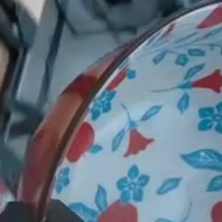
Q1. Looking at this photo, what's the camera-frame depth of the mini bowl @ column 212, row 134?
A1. 17.4 centimeters

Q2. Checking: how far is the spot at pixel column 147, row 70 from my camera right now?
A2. 15.0 centimeters

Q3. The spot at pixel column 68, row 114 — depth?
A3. 10.4 centimeters

